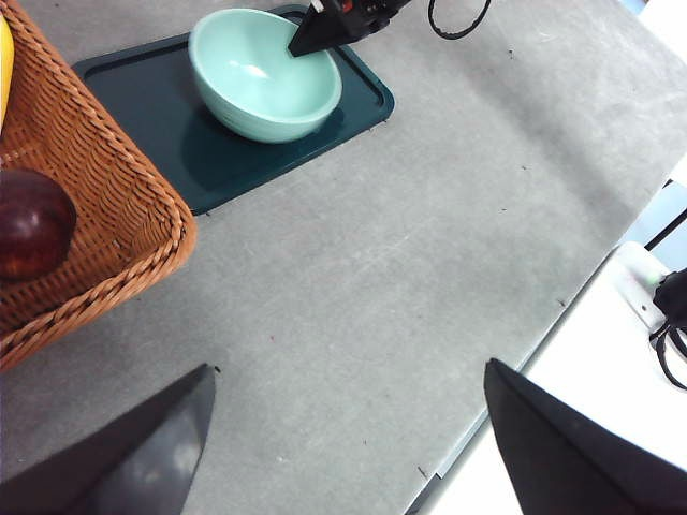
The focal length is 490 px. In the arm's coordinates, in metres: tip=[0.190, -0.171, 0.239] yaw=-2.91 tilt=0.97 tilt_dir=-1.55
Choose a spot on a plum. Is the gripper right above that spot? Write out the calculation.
Plum: at (33, 219)
Spot straight below the gripper: (251, 496)
Offset right in the picture ≈ -0.142 m
Offset up in the picture ≈ 0.124 m
Picture right, in the arm's axes = (cos(yaw), sin(yaw)) = (cos(-2.91), sin(-2.91)) = (-0.973, -0.230)
Picture up, in the arm's axes = (-sin(yaw), cos(yaw)) = (0.230, -0.973)
Move = offset right * picture right + offset up * picture up = -0.142 * (-0.973, -0.230) + 0.124 * (0.230, -0.973) = (0.167, -0.088) m
New position = tip + move = (0.190, -0.171) + (0.167, -0.088) = (0.357, -0.259) m
Length of the move = sqrt(0.167^2 + (-0.088)^2) = 0.189 m
Lined up (within 0.02 m)? 0.189 >= 0.02, so no
